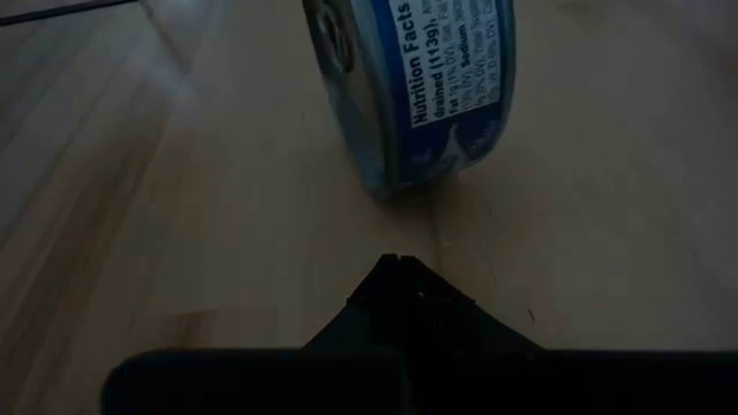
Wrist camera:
Prompt: Give the depth of pixel (579,66) relative to the camera.
(1) 0.163 m (2) 0.093 m (3) 0.053 m (4) 0.285 m
Response: 1

Prompt: distance from camera to pixel (483,226)?
(1) 0.120 m (2) 0.207 m (3) 0.357 m (4) 0.070 m
Response: 1

Prompt: Please estimate how far pixel (586,253) lies from pixel (483,226).
Response: 0.030 m

